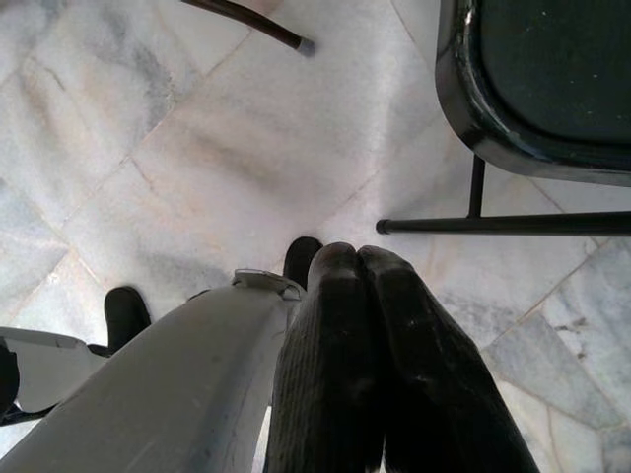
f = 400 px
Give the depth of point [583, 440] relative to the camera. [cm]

64 cm

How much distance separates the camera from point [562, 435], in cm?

64 cm

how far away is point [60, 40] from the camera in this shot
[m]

0.70 m

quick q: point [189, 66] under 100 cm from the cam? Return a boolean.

true

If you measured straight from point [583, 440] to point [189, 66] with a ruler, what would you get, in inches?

35 in

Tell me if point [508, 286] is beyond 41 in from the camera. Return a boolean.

false

